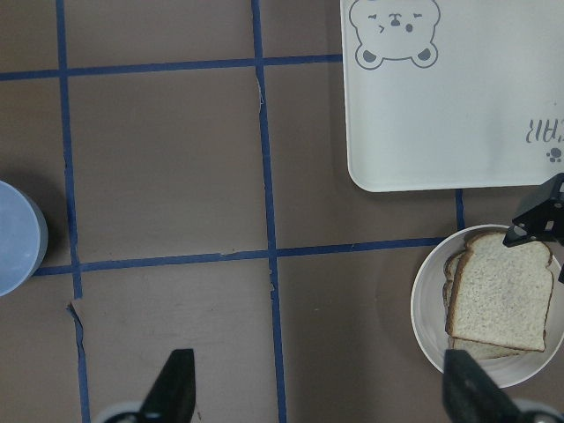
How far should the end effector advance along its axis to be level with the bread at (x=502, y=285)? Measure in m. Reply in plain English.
Moving straight along its axis, the tool tip reaches the level of the bread at (x=502, y=285) after 0.323m.
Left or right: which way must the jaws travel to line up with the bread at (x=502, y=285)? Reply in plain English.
Measured against the claw, the bread at (x=502, y=285) lies right.
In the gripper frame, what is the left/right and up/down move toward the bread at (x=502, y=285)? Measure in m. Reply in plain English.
The sideways and vertical offset from the gripper's axis to the bread at (x=502, y=285) is 0.245m to the right and 0.066m down.
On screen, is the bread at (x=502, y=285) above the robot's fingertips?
Yes.
